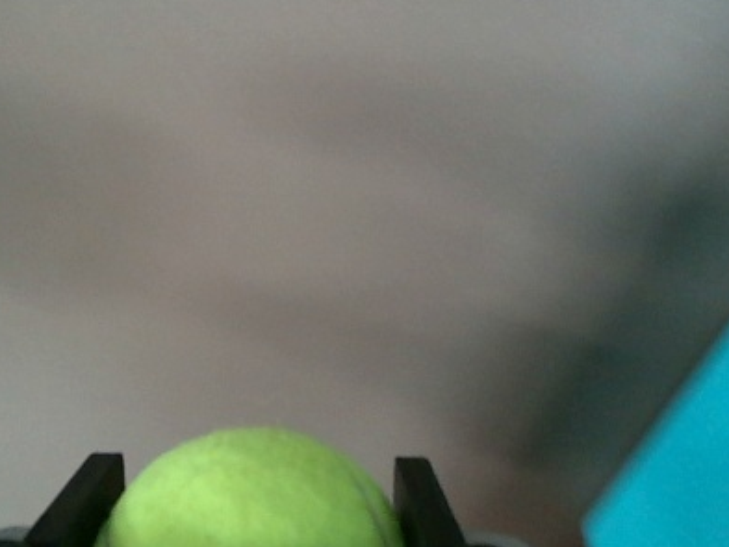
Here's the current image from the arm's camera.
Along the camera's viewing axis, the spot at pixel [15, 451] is 13.1 inches out.
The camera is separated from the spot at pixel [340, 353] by 12.2 inches.
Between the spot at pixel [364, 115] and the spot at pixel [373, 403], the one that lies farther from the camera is the spot at pixel [373, 403].
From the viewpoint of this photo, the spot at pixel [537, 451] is 13.1 inches away.
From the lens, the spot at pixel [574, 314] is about 11.9 inches away.
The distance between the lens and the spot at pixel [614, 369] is 12.3 inches.
